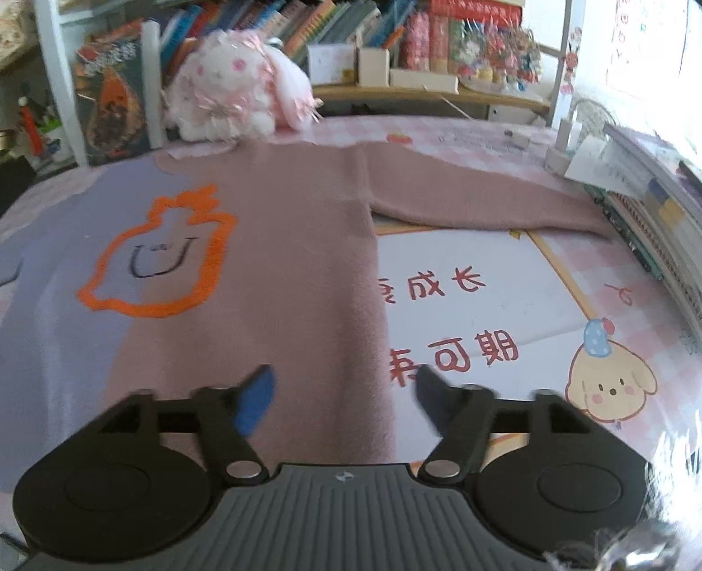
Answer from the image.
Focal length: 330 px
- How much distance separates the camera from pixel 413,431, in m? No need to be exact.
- Approximately 0.17 m.
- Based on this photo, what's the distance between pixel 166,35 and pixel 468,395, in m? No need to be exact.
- Approximately 0.68 m.
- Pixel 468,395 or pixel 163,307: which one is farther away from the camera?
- Pixel 163,307.
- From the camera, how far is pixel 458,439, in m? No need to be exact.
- Approximately 0.07 m.
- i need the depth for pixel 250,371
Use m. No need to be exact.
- Approximately 0.19 m.
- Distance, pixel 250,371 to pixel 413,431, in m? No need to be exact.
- Approximately 0.10 m.
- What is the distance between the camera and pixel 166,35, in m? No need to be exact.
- Approximately 0.41 m.
